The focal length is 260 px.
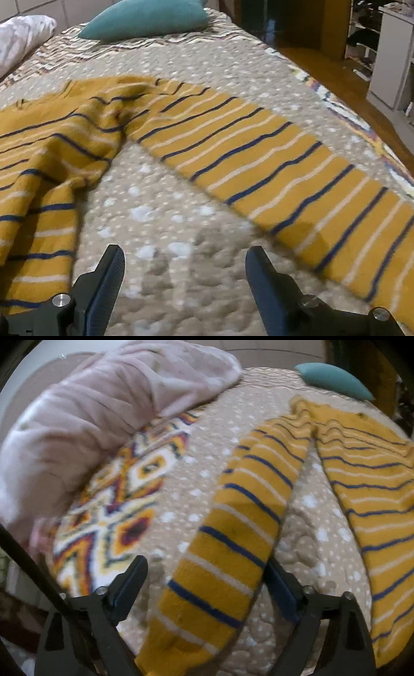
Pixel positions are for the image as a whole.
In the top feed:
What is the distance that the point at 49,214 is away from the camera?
7.04 inches

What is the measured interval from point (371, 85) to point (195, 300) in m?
1.89

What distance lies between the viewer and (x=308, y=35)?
2.48 meters

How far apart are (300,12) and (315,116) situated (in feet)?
9.69

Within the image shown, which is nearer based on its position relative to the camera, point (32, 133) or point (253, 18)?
point (32, 133)

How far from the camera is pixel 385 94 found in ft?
4.47

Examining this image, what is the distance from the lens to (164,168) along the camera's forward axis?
24.8cm

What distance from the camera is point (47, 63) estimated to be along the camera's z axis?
670 mm

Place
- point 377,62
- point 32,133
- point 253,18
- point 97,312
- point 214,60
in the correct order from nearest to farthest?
point 97,312
point 32,133
point 214,60
point 377,62
point 253,18

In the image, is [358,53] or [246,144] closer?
[246,144]

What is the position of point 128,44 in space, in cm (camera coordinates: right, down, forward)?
(-22.4, -37.3, 68.1)

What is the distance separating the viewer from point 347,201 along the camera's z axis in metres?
0.20

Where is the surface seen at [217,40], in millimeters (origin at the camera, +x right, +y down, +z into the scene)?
(37, -361, 663)

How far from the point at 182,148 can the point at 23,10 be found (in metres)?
2.37

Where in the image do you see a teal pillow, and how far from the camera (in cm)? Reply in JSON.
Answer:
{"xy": [146, 13], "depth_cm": 66.9}

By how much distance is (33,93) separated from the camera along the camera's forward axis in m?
0.48

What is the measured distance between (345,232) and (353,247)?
0.046ft

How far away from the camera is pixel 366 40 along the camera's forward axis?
158.6 centimetres
